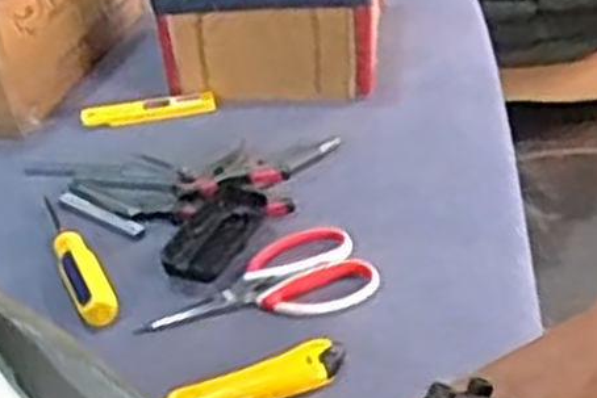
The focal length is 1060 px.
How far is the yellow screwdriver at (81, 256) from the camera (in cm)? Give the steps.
Opposite edges: (47, 197), (107, 327)
Actual size across the view ≈ 12.2 cm
Size in the image = √((107 − 47)² + (327 − 197)²) = 143 px
Distance from the camera = focal length × actual size ÷ size in the image = 1060 × 12.2 ÷ 143 = 90.4 cm
